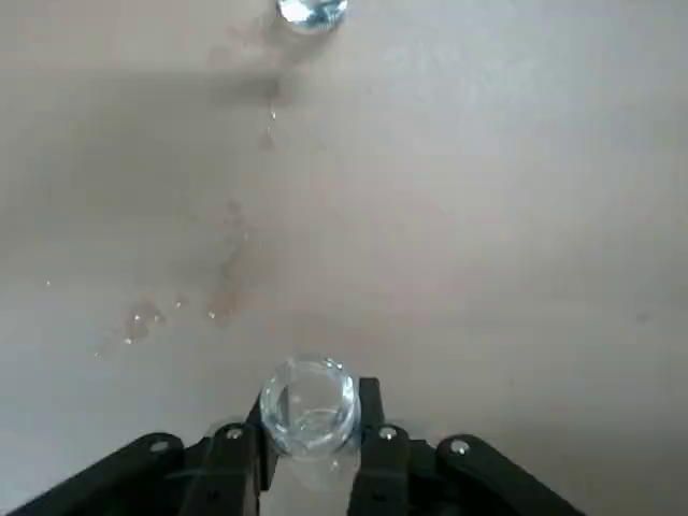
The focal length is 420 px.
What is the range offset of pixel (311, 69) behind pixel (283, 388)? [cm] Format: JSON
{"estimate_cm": 19.5}
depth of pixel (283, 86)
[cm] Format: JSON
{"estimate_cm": 32.4}
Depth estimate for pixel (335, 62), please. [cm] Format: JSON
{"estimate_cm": 32.8}
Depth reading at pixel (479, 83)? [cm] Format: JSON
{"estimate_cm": 32.5}
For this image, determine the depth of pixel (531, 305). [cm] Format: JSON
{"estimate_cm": 29.3}
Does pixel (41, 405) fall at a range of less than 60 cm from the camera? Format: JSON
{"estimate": true}
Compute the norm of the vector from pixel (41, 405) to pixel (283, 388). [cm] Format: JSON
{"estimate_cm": 24.3}
